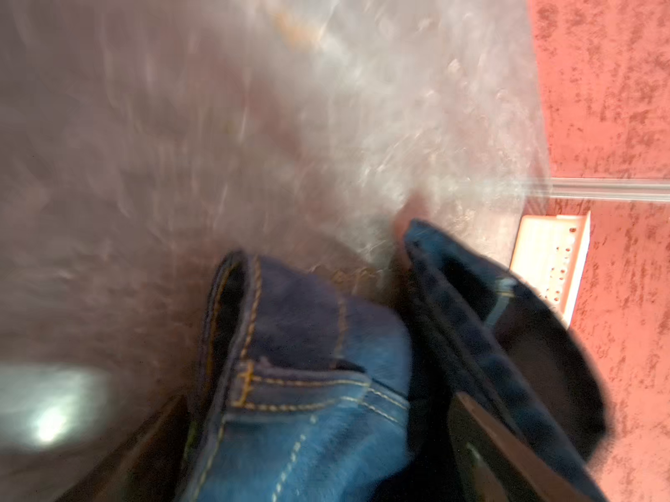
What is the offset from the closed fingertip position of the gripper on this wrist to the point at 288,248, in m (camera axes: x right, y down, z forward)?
(-0.016, -0.051, 0.033)

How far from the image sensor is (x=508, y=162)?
0.383 m

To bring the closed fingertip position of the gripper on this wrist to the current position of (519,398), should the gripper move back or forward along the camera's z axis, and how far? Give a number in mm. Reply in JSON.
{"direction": "forward", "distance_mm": 21}

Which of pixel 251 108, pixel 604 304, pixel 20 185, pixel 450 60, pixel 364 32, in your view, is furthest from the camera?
pixel 604 304

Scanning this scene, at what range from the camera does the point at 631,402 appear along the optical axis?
59.0cm

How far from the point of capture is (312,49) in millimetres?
119

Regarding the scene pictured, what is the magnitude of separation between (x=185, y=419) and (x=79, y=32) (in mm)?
108

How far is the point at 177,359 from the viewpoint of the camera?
99 millimetres

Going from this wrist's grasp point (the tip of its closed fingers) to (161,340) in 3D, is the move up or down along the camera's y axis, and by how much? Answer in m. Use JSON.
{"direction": "up", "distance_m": 0.021}

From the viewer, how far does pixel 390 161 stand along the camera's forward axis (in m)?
0.178

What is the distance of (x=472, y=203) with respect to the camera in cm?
30.6

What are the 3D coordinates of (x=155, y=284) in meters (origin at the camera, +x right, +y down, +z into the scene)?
(-0.059, 0.010, 0.089)

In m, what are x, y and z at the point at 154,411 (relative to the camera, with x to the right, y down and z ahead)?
(-0.063, 0.053, 0.096)

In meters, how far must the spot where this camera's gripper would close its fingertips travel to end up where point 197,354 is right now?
0.048

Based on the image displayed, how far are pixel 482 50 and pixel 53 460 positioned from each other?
35.3 centimetres

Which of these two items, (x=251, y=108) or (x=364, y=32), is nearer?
(x=251, y=108)

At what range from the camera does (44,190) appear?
66 mm

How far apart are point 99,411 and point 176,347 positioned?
0.026 meters

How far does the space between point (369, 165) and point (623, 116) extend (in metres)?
0.563

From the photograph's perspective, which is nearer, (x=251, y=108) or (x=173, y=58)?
(x=173, y=58)

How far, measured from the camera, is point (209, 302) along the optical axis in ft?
0.332

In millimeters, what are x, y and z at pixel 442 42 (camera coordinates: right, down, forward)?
(74, -136, 201)

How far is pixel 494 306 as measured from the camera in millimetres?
168

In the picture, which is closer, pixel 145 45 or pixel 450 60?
pixel 145 45

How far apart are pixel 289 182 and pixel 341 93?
0.051m

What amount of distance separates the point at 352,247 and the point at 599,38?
0.454m

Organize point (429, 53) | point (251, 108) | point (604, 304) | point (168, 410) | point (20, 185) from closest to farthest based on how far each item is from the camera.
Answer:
point (20, 185)
point (168, 410)
point (251, 108)
point (429, 53)
point (604, 304)
